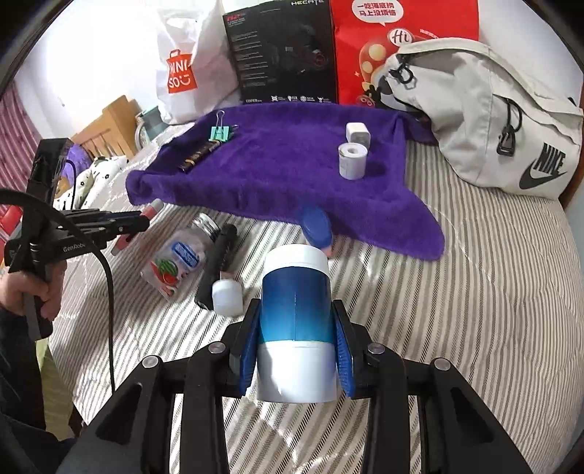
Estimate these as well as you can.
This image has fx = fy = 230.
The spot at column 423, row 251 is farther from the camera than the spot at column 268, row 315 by 7.2 centimeters.
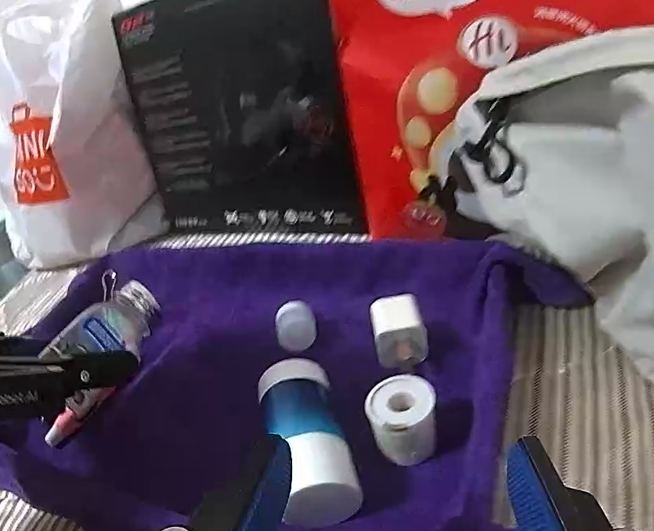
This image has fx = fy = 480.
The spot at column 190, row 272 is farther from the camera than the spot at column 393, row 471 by 16.3 centimeters.
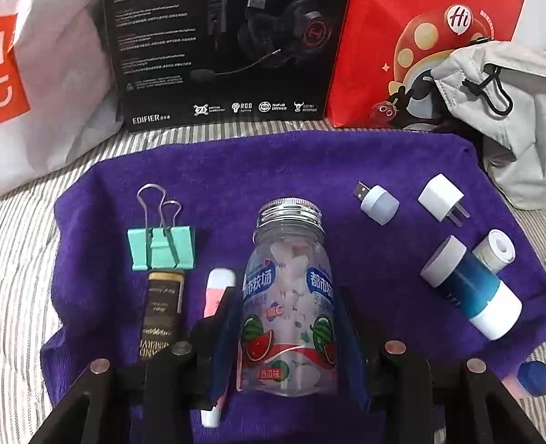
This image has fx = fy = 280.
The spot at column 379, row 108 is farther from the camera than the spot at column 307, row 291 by 16.0 centimeters.
